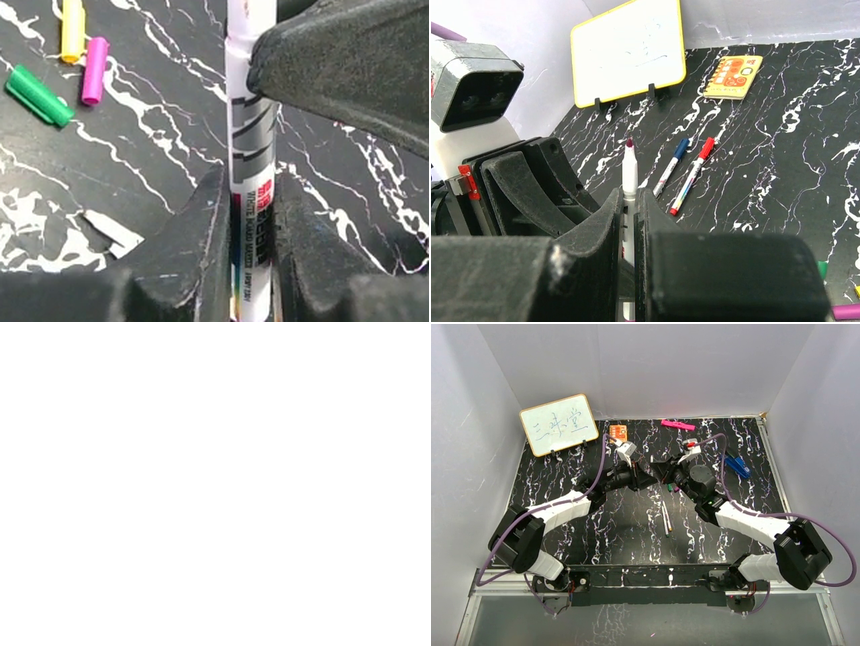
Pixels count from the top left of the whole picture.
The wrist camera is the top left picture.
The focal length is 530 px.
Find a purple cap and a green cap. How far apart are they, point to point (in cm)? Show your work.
Purple cap: pixel (96, 70), depth ≈ 31.9 cm
Green cap: pixel (38, 94), depth ≈ 29.4 cm
Difference across the image ≈ 2.9 cm
Depth difference = 31.9 − 29.4 = 2.5 cm
Total distance = √(difference across the image² + depth difference²) = √(2.9² + 2.5²) = 3.8 cm
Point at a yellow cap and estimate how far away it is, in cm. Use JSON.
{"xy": [74, 30], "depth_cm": 32.4}
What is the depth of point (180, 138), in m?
0.353
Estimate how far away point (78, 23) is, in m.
0.327
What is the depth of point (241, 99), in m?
0.101
